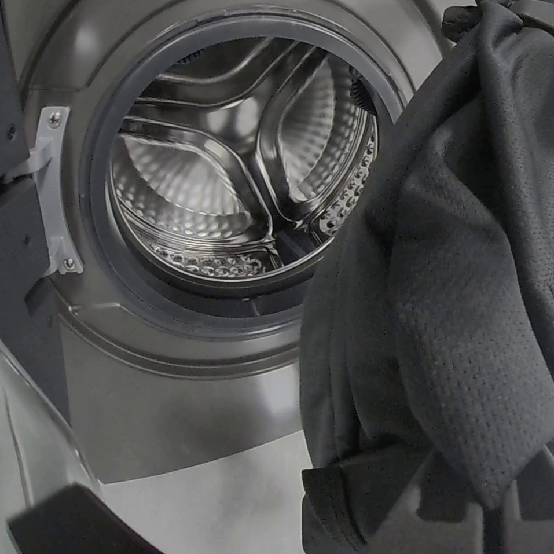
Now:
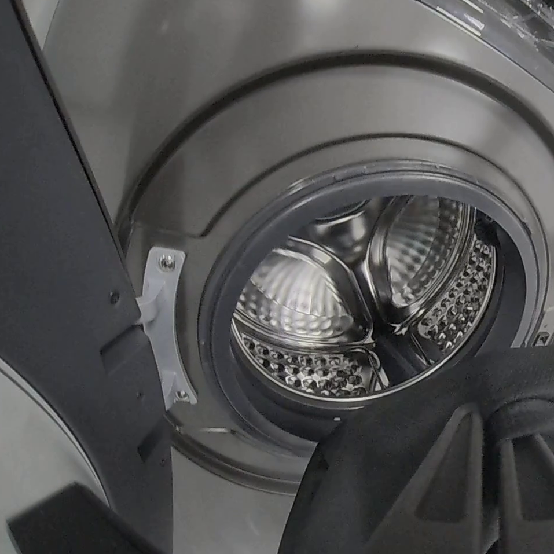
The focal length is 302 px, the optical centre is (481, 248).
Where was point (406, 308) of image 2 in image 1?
[304, 203]
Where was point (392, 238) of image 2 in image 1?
[286, 130]
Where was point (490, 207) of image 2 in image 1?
[353, 57]
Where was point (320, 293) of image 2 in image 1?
[218, 191]
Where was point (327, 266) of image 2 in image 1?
[221, 159]
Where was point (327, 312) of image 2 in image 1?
[226, 210]
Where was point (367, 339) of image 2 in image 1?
[267, 237]
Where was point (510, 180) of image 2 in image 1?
[376, 32]
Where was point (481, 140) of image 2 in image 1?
out of view
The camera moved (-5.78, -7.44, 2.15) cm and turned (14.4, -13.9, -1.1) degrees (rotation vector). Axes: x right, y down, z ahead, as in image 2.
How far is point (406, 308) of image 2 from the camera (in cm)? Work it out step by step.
In image 1: (304, 203)
Lens distortion: too large to triangulate
Estimated depth ≈ 63.0 cm
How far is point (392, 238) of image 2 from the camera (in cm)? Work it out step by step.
In image 1: (286, 130)
Lens distortion: too large to triangulate
Estimated depth ≈ 56.1 cm
